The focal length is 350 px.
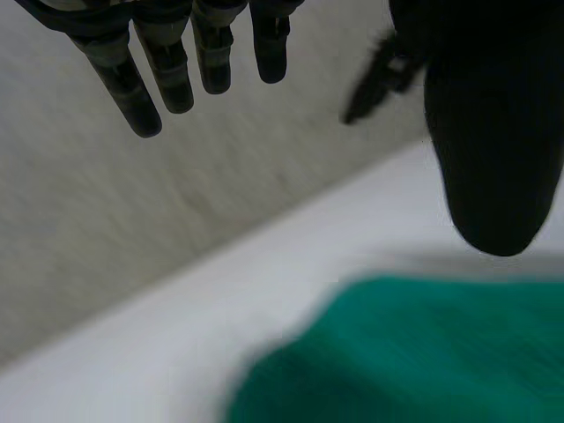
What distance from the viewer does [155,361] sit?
1.279 feet

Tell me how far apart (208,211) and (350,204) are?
0.276 meters

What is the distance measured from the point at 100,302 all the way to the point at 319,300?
0.394 metres

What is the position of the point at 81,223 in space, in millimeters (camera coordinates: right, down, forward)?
(-323, 14, 551)

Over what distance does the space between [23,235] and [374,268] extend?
0.511m

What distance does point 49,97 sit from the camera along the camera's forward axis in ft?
1.724

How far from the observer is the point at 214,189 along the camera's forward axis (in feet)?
2.127

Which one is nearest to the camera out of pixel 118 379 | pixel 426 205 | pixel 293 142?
pixel 118 379

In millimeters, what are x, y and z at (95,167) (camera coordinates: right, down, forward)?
(-303, -76, 557)

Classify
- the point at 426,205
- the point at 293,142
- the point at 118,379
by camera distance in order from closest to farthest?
1. the point at 118,379
2. the point at 426,205
3. the point at 293,142

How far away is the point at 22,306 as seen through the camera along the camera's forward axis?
1.701 ft

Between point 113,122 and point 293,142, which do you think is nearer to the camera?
point 113,122

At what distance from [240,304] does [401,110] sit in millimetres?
656

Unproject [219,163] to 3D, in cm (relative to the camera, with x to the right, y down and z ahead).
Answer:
(-11.9, -9.6, 65.2)

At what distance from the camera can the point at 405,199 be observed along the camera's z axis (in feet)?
1.871

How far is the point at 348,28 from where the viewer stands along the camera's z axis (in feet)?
2.542

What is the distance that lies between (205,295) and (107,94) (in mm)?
363

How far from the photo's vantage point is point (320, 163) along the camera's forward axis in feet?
2.470

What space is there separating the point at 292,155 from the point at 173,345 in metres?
0.443

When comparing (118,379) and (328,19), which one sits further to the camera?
(328,19)

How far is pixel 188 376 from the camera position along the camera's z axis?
1.102ft

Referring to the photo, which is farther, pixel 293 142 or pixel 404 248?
pixel 293 142

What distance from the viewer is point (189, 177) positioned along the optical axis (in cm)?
62.7
